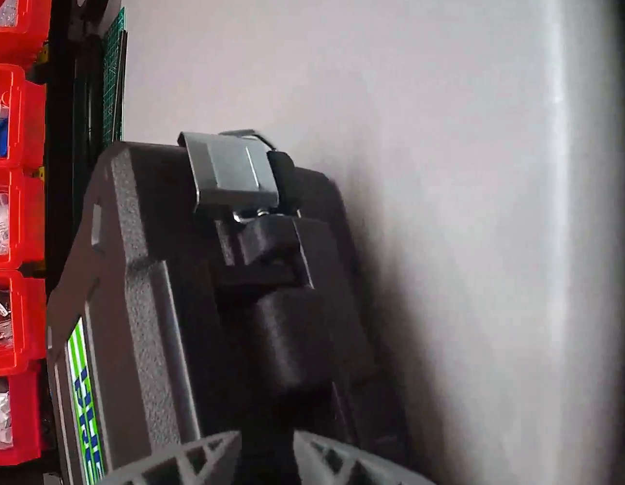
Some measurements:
### Is pixel (616, 305) nearer to the camera than pixel (139, 108), or the other way round?
pixel (616, 305)

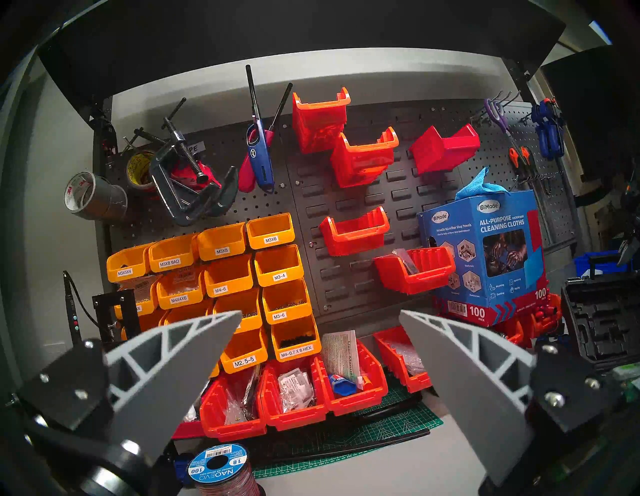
### Is pixel (479, 179) nearer to the camera than pixel (402, 221), or the other way round?
pixel (479, 179)

